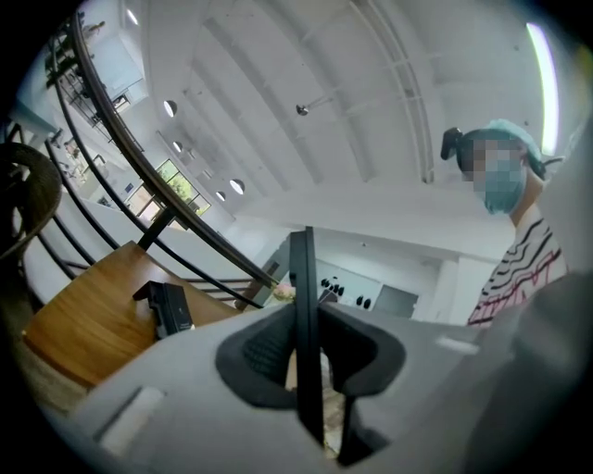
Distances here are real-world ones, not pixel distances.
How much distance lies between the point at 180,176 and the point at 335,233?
6326 millimetres

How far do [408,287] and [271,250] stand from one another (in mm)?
3815

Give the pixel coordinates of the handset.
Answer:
(305, 324)

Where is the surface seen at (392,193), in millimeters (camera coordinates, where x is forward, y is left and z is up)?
(2187, -1622, 778)

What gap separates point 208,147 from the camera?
14.040ft

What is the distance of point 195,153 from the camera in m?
4.396

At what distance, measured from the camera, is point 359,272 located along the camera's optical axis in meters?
3.690

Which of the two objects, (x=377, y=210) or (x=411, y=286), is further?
(x=411, y=286)

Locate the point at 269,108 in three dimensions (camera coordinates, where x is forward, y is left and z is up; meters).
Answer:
(2.630, 0.770, 3.075)

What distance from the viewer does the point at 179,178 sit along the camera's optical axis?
4.377 metres

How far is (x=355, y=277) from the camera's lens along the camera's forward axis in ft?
12.494

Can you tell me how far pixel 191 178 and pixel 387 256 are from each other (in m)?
7.626

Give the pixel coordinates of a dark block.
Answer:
(166, 308)

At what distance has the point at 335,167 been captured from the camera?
3.200 meters

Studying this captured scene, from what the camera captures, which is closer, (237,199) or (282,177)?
(282,177)

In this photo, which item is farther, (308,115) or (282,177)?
(282,177)

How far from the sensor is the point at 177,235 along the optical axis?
157.1 cm

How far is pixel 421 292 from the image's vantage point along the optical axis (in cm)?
276.7

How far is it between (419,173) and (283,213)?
3.100m
